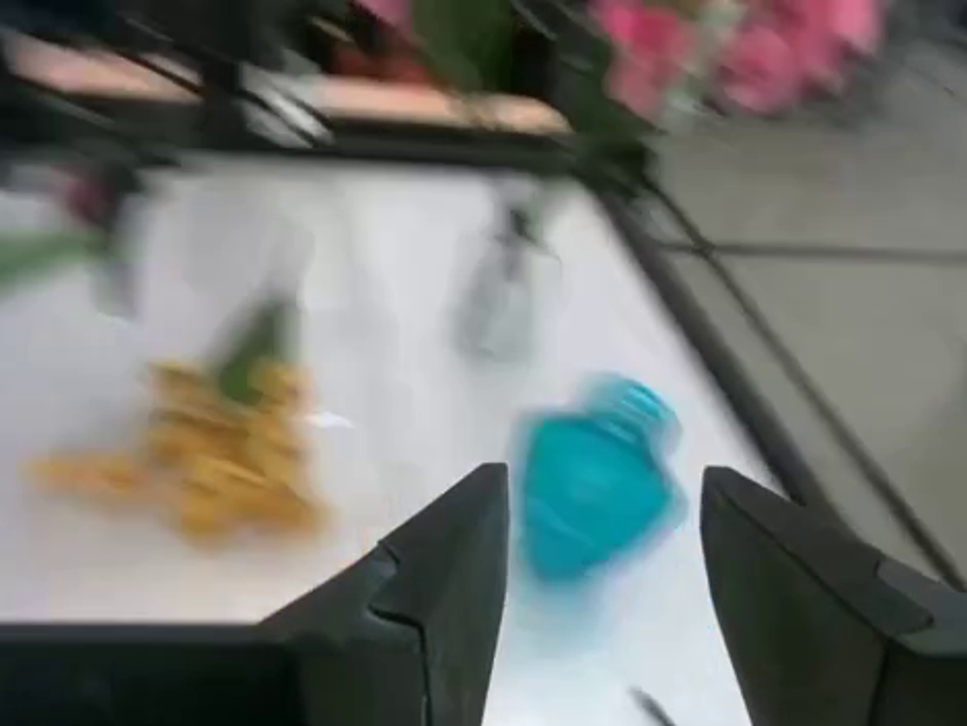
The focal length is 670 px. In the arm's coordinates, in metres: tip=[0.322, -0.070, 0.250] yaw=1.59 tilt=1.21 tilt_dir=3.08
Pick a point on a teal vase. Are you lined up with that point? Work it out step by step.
Teal vase: pixel (593, 484)
Where the gripper would land, going straight down: below the image
Offset right in the image ≈ 0.044 m
Offset up in the image ≈ 0.131 m
Image right, in the arm's axes = (cos(yaw), sin(yaw)) = (cos(1.59), sin(1.59)) = (-0.019, 1.000)
Image up, in the arm's axes = (-sin(yaw), cos(yaw)) = (-1.000, -0.019)
Move = offset right × image right + offset up × image up = 0.044 × (-0.019, 1.000) + 0.131 × (-1.000, -0.019) = (-0.132, 0.042) m
Target = tip + move = (0.322, -0.070) + (-0.132, 0.042) = (0.190, -0.028) m
Length of the move = √((-0.132)² + 0.042²) = 0.139 m
Lined up (within 0.02 m)? 0.139 ≥ 0.02, so no
